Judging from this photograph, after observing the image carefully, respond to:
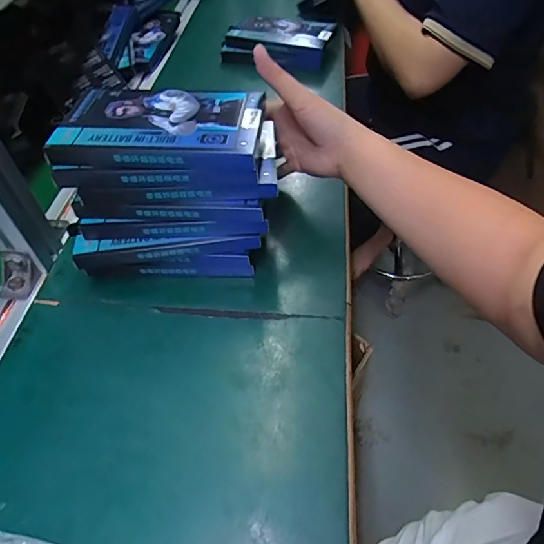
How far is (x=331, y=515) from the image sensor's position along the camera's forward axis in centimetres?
28.3

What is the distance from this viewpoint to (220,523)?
0.284 meters

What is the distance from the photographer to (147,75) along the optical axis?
68.3 centimetres

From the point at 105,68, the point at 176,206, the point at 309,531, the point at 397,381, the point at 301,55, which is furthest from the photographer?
the point at 397,381

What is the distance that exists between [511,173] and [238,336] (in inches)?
34.49

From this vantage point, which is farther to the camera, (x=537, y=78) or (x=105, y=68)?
(x=537, y=78)

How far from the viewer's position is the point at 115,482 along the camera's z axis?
30.1 cm

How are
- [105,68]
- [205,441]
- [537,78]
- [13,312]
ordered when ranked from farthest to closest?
[537,78] → [105,68] → [13,312] → [205,441]

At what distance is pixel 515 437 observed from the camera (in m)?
1.033

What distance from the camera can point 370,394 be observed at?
3.671 feet

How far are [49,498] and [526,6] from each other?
3.479 feet

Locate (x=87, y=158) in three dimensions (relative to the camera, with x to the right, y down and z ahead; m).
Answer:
(-0.145, -0.089, 0.334)

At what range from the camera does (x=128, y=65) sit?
0.661 meters

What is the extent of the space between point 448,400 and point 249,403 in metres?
0.933

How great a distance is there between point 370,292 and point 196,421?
97.0 centimetres

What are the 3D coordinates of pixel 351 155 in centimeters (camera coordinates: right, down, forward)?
(7.3, -10.7, 38.8)

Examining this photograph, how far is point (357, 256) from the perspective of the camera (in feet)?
3.923

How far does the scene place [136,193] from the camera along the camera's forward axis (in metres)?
0.353

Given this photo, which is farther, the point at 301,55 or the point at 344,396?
the point at 301,55

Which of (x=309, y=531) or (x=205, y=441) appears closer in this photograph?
(x=309, y=531)

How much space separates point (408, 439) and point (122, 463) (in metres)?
0.886

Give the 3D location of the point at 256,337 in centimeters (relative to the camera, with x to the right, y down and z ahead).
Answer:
(-1.4, 5.7, 37.3)

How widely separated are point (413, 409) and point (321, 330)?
33.33 inches
